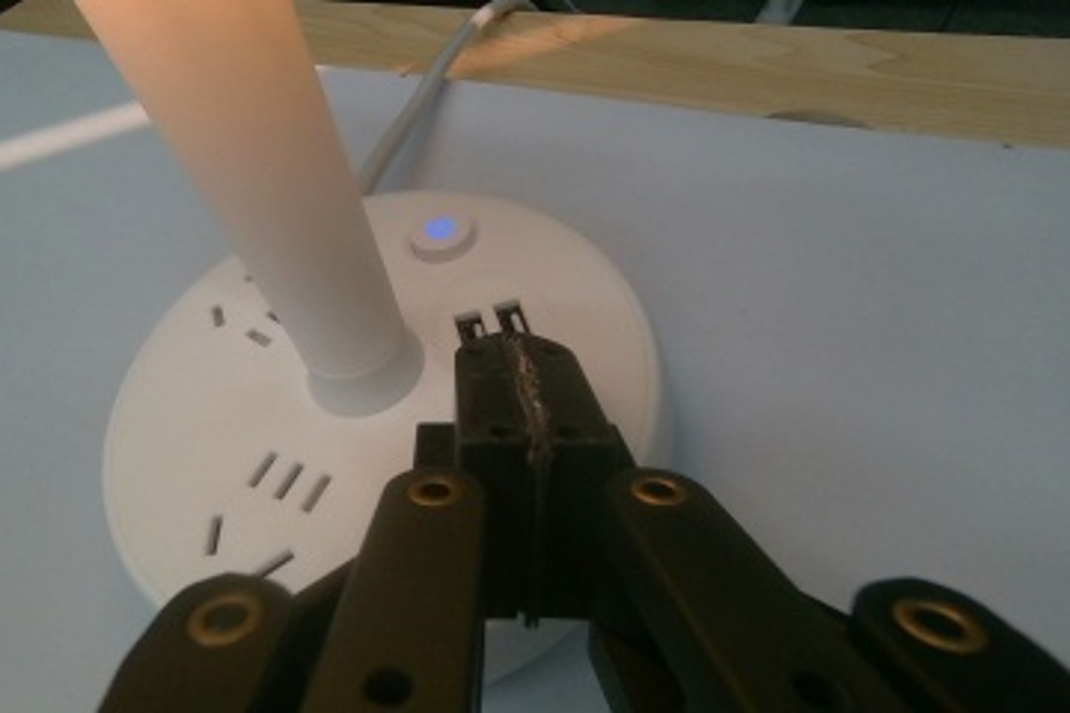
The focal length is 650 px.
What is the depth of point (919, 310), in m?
0.15
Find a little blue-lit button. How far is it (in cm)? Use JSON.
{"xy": [444, 233], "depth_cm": 15.1}
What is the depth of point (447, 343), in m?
0.13
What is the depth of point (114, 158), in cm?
26.9
